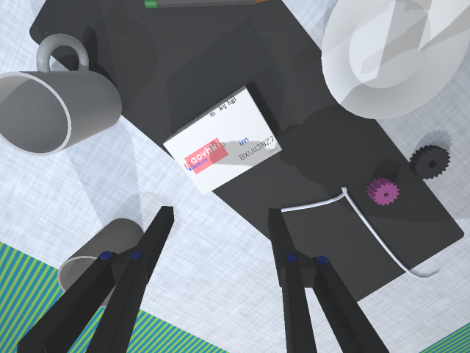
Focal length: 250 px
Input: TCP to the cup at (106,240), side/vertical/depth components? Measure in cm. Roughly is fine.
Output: 17 centimeters to the left, 12 centimeters down, 13 centimeters forward
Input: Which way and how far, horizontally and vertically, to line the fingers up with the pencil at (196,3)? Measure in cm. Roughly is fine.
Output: 4 centimeters to the left, 16 centimeters up
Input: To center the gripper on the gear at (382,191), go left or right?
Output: right
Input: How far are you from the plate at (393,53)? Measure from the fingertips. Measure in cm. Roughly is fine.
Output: 30 centimeters
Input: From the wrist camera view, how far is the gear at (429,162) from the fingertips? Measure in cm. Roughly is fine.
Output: 34 centimeters
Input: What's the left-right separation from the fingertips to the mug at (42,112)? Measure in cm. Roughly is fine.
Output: 22 centimeters to the left
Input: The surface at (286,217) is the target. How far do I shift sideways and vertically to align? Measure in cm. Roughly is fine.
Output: 9 centimeters to the right, 13 centimeters down
